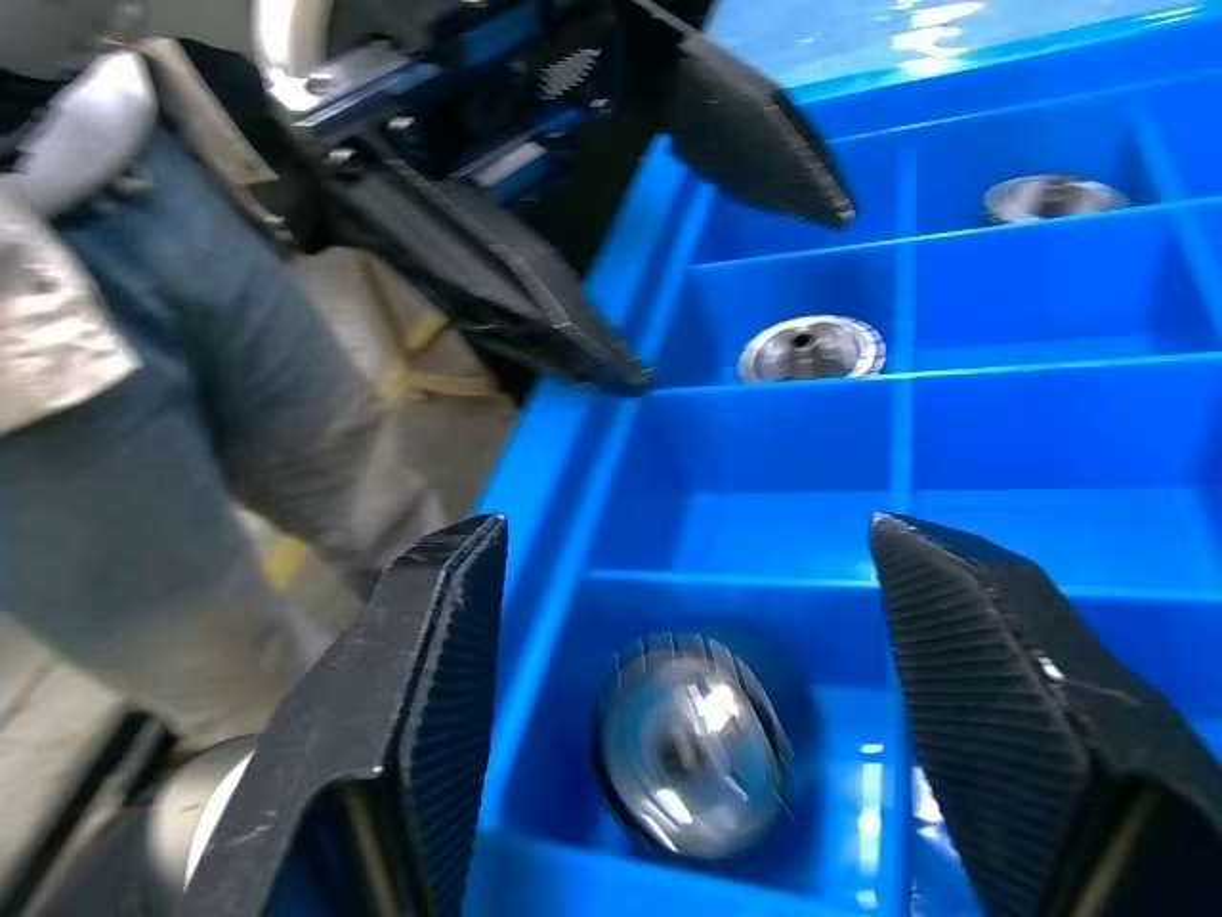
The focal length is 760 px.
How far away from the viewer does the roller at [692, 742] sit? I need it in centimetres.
approximately 11.3 centimetres
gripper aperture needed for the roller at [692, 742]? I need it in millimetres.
approximately 29 millimetres
